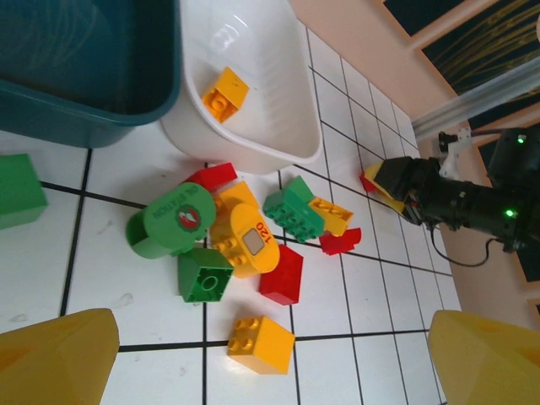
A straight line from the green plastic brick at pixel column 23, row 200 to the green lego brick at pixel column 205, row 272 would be 12 centimeters long.
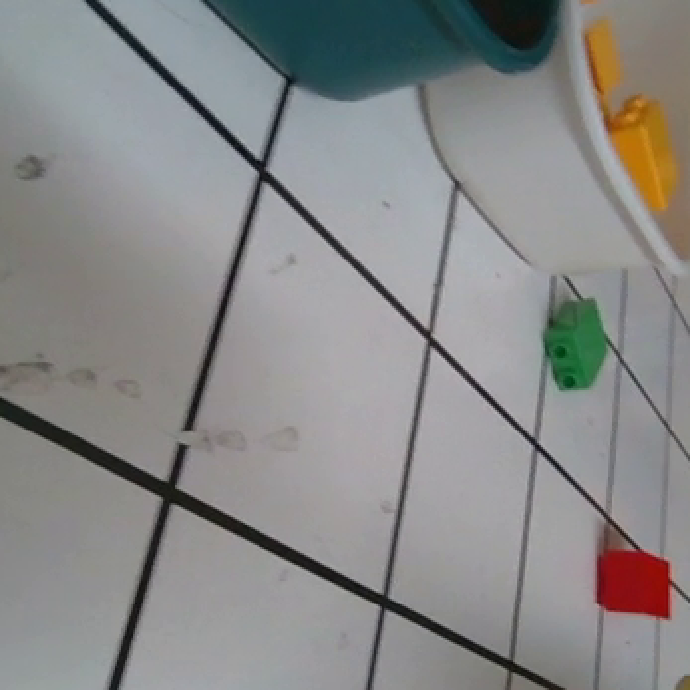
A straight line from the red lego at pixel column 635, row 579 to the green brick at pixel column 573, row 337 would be 13 centimeters long.
